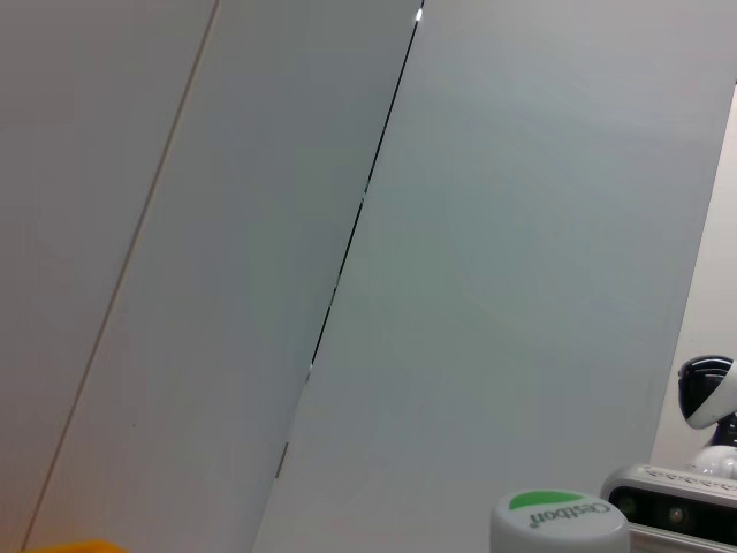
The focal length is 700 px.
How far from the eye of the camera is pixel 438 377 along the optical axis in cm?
82.5

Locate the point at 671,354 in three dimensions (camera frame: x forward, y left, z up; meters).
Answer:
(0.764, -0.336, -0.081)

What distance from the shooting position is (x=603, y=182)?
0.817 meters

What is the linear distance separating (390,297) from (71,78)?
50.1cm

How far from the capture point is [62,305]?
0.459 meters

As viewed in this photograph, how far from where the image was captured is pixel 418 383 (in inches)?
32.66

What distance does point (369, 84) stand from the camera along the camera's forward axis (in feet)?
2.747

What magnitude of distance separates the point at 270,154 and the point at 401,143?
0.923 feet

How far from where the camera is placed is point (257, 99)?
2.025 ft

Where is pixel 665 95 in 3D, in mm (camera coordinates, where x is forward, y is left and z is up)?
(818, -352, 213)

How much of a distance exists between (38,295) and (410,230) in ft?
1.665

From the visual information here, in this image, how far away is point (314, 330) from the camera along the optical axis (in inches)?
33.66

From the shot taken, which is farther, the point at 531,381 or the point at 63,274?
the point at 531,381

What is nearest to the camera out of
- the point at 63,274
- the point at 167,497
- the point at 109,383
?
the point at 63,274

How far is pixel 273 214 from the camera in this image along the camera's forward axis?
690 mm

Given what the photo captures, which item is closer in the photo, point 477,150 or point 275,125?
point 275,125

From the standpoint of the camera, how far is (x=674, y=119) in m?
0.810

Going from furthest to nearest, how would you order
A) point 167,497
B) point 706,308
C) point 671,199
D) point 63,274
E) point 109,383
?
point 706,308
point 671,199
point 167,497
point 109,383
point 63,274

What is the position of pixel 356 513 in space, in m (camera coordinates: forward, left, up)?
(0.823, 0.004, -0.273)

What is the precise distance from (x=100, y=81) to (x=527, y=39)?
59.7cm

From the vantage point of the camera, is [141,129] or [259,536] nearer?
[141,129]

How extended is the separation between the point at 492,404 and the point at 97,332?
46.6 centimetres

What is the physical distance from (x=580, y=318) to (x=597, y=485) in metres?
0.180
